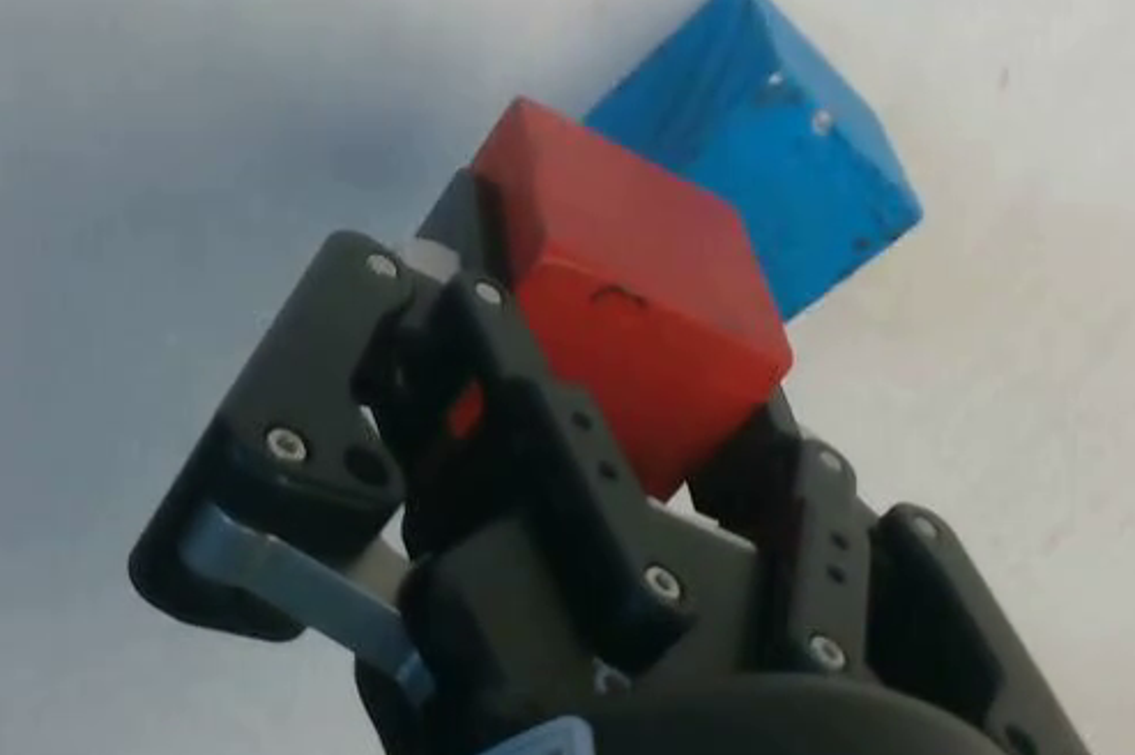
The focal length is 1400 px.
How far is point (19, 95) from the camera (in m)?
0.330
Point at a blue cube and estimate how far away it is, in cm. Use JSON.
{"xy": [733, 102], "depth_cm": 28.1}
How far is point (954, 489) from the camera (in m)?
0.410
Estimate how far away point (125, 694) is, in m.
0.475
